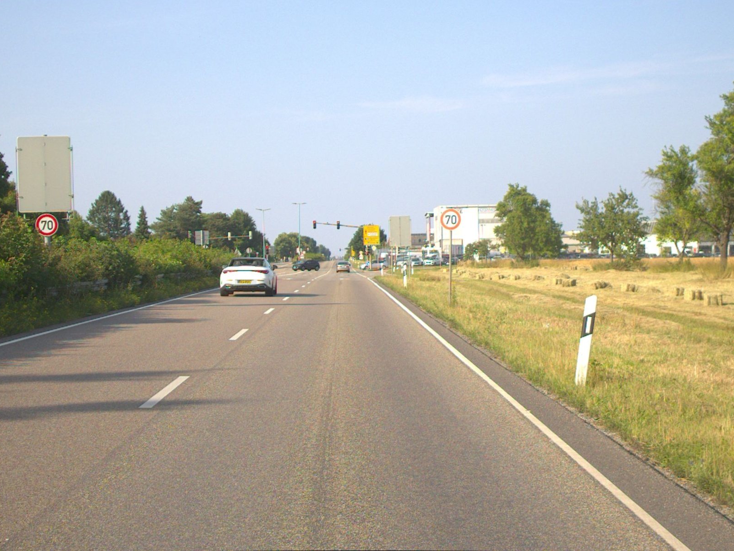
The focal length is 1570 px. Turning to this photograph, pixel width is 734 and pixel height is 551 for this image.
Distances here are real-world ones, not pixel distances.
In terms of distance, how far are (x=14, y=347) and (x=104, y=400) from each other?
8.92 m

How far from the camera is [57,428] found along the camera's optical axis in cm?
1340

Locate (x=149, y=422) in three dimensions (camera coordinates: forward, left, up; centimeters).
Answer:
(1392, 193, -129)

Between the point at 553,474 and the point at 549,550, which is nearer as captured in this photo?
the point at 549,550

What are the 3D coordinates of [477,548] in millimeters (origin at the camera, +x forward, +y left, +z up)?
(8203, -576, -1411)

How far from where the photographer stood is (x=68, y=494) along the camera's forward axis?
9778 mm

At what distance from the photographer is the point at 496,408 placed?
15372 millimetres

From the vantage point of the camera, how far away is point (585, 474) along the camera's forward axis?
10.9 meters

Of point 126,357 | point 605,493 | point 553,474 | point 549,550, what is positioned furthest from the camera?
point 126,357

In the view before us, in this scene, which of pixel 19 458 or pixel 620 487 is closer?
pixel 620 487

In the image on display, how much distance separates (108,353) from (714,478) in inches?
555

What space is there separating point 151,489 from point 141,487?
0.30ft

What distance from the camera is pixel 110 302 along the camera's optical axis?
38230mm

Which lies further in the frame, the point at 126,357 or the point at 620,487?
the point at 126,357

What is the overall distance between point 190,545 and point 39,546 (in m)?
0.78

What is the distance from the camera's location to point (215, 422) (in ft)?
45.6

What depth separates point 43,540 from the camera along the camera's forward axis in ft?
26.8

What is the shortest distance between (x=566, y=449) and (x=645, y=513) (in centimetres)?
282

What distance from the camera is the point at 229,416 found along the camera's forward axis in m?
14.5

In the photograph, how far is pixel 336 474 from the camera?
35.6 ft

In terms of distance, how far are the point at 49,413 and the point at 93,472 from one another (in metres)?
4.01

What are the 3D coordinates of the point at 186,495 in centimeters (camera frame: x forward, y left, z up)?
(979, 112, -136)

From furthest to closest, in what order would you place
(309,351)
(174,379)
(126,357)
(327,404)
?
1. (309,351)
2. (126,357)
3. (174,379)
4. (327,404)
